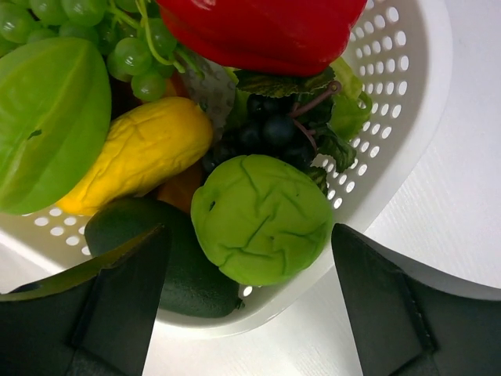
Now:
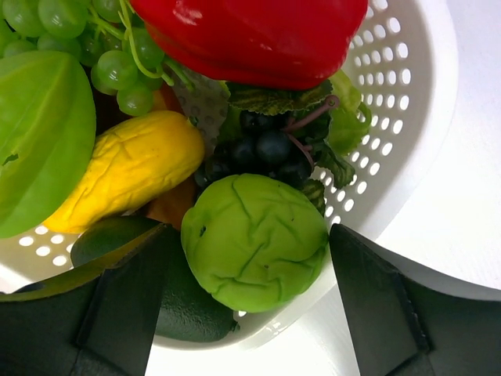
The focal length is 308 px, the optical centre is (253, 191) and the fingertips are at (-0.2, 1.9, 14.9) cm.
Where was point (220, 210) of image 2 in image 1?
[229, 185]
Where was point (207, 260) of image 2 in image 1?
[215, 231]
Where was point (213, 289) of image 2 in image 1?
[220, 260]
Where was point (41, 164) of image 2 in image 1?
[60, 141]
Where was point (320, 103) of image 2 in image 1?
[323, 88]
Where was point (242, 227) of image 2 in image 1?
[250, 201]
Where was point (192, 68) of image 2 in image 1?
[203, 55]
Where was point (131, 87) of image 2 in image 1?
[145, 73]
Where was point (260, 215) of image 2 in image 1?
[266, 189]
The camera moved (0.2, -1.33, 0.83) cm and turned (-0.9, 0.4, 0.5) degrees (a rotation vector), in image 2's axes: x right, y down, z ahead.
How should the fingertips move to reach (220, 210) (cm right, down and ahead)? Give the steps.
In image 1: (229, 185)
Lens distortion: small
With the camera's turn undone = (229, 185) rotated by (0.9, -0.4, -0.5) degrees = (227, 180)
Disparity in y = 180 − 210 = -30 px
Pixels from centre = 180 − 191 = -11 px
Depth = (focal length × move down − pixels from centre × move ahead) ÷ disparity = (308 × (-1.33) − (-11) × 0.83) ÷ (-30) = (-409.64 − (-9.13)) ÷ (-30) = -400.51 ÷ (-30) = 13.4 cm
Right of the camera = (x − centre x) × depth ÷ focal length = (220 − 253) × 13.4 ÷ 308 = -1.4 cm
Down from the camera = (y − centre y) × depth ÷ focal length = (210 − 191) × 13.4 ÷ 308 = 0.8 cm
Offset = (right, down, depth) − fingertips = (-1.4, 0.8, 13.4) − (-0.2, 1.9, 14.9) = (-1.2, -1.1, -1.5) cm
Would closing now pinch that exact spot? no
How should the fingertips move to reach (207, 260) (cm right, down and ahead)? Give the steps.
In image 1: (215, 231)
Lens distortion: small
With the camera's turn undone = (215, 231) rotated by (0.9, -0.4, -0.5) degrees = (213, 226)
Disparity in y = 226 − 260 = -34 px
Pixels from centre = 226 − 191 = 35 px
Depth = (focal length × move down − pixels from centre × move ahead) ÷ disparity = (308 × (-1.33) − 35 × 0.83) ÷ (-34) = (-409.64 − 29.05) ÷ (-34) = -438.69 ÷ (-34) = 12.9 cm
Right of the camera = (x − centre x) × depth ÷ focal length = (207 − 253) × 12.9 ÷ 308 = -1.9 cm
Down from the camera = (y − centre y) × depth ÷ focal length = (260 − 191) × 12.9 ÷ 308 = 2.9 cm
Offset = (right, down, depth) − fingertips = (-1.9, 2.9, 12.9) − (-0.2, 1.9, 14.9) = (-1.7, 1.0, -2.0) cm
Would closing now pinch that exact spot? yes
